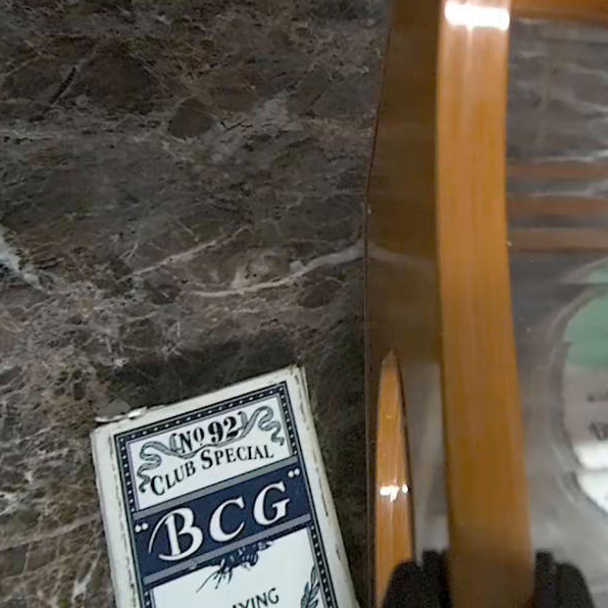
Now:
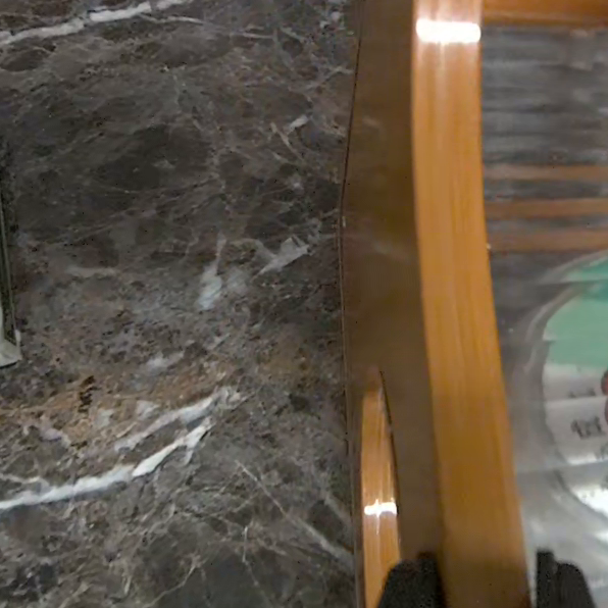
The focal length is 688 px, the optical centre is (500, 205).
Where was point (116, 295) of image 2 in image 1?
hidden
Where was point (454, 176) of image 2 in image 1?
moved
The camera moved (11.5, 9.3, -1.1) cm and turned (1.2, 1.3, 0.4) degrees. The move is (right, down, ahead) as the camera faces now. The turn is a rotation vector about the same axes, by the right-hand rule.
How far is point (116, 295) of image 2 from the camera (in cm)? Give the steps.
Same point in image 1: hidden, so can't triangulate
Estimated depth ≈ 25.0 cm
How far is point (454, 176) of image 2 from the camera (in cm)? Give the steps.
Same point in image 1: it moved, so can't triangulate
Estimated depth ≈ 9.1 cm
